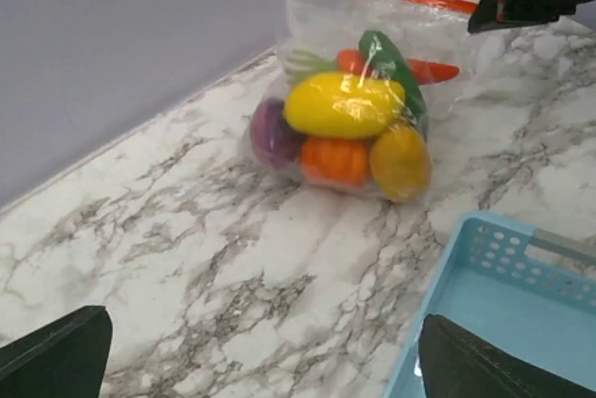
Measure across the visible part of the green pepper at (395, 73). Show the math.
Actual size ≈ 10.7 cm
Opposite edges: (365, 31), (427, 117)
Size in the image = √((427 - 365)² + (117 - 31)²) = 106 px
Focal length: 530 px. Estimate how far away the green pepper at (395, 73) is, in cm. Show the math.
Distance from the camera = focal length · actual size / size in the image = 530 · 10.7 / 106 = 53.5 cm
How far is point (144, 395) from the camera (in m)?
0.514
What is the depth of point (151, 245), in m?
0.607
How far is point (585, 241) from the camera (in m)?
0.562
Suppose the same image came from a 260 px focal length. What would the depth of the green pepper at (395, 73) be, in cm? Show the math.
Distance from the camera = focal length · actual size / size in the image = 260 · 10.7 / 106 = 26.2 cm
